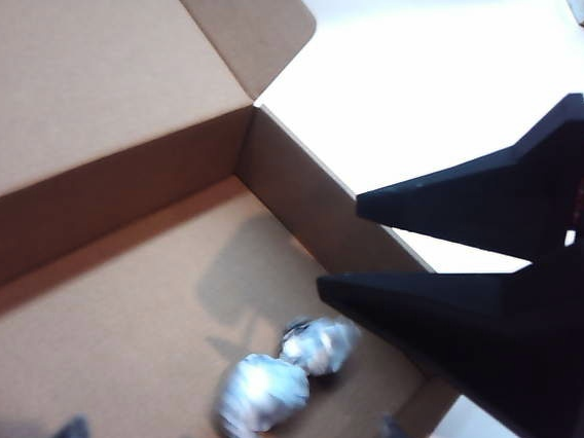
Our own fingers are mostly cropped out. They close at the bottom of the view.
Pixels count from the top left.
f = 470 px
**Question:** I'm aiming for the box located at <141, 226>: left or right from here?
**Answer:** left

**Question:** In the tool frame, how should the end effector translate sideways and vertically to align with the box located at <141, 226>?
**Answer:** left by 0.072m, down by 0.043m

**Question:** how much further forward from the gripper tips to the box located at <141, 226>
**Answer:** 0.181m

